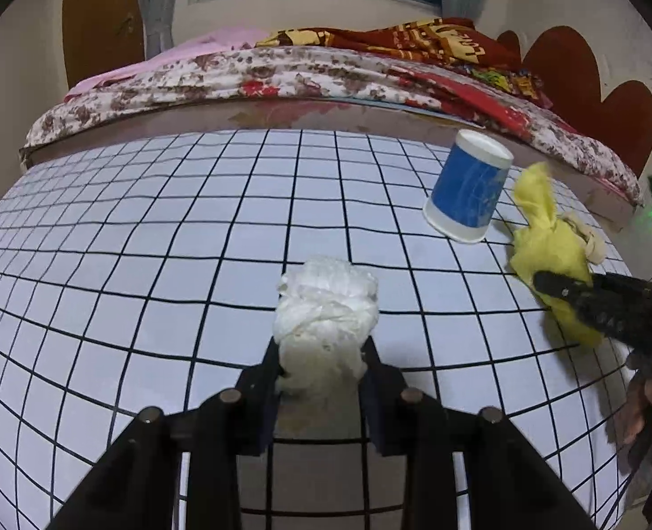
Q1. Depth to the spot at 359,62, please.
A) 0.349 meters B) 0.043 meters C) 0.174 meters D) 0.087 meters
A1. A) 0.349 meters

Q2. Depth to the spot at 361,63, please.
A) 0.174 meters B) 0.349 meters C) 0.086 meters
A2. B) 0.349 meters

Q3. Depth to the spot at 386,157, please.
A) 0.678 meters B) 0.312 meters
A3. B) 0.312 meters

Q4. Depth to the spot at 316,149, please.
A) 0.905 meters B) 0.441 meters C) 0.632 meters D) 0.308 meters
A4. D) 0.308 meters

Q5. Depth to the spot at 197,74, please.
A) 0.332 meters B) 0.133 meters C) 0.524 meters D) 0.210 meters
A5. A) 0.332 meters

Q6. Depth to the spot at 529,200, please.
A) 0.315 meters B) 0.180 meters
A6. B) 0.180 meters

